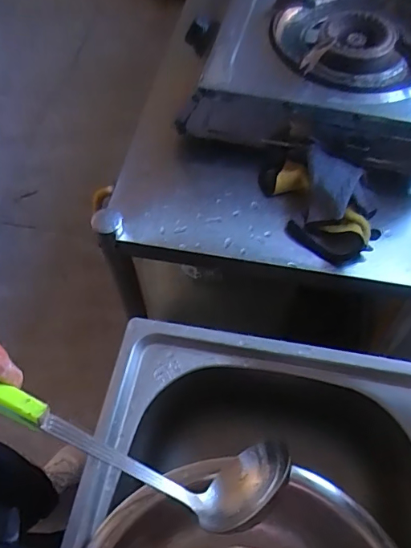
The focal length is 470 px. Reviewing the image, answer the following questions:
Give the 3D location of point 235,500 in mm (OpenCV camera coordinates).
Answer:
(25, 186, 379)

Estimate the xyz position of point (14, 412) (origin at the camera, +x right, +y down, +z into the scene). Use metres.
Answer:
(-0.160, 0.116, 0.391)

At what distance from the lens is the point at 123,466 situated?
39.3 centimetres

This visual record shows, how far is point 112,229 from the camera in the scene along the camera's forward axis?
0.594 meters

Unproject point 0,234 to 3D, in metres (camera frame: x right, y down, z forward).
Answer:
(-0.657, -0.124, 1.529)

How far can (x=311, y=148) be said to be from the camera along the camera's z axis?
0.619m

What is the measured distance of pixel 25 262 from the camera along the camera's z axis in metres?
1.497

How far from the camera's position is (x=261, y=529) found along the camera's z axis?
1.725 ft

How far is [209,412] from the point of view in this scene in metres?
0.596

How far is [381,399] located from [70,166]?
1389 millimetres

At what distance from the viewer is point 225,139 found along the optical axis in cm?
66.8

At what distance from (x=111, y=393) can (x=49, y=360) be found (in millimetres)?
936

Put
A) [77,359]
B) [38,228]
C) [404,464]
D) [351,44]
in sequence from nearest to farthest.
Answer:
[404,464] < [351,44] < [77,359] < [38,228]

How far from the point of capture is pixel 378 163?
633mm

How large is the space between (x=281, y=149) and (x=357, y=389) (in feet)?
1.108

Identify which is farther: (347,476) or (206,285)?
(206,285)

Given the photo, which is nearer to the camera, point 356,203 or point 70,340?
point 356,203

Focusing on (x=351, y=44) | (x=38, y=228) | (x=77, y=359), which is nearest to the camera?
(x=351, y=44)

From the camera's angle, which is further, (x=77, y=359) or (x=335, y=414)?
(x=77, y=359)

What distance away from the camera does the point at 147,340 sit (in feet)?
1.764

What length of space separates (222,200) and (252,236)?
7.2cm

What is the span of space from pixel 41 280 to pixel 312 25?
1.072m

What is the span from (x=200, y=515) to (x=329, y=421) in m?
0.258
